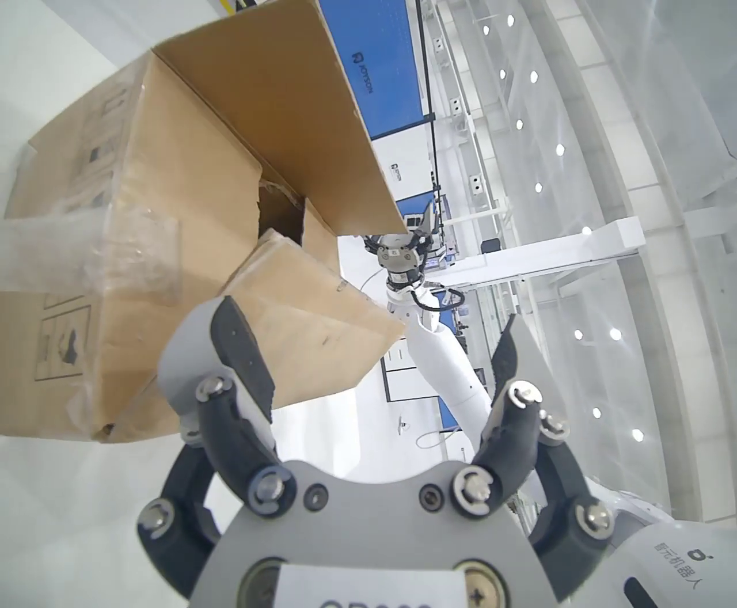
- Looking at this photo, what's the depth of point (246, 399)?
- about 83 millimetres
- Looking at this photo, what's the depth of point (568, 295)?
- about 6013 millimetres
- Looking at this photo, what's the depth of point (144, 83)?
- about 153 millimetres
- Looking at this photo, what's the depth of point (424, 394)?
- about 3127 millimetres
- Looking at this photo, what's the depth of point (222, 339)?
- about 88 millimetres
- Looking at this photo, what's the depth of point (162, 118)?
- about 165 millimetres
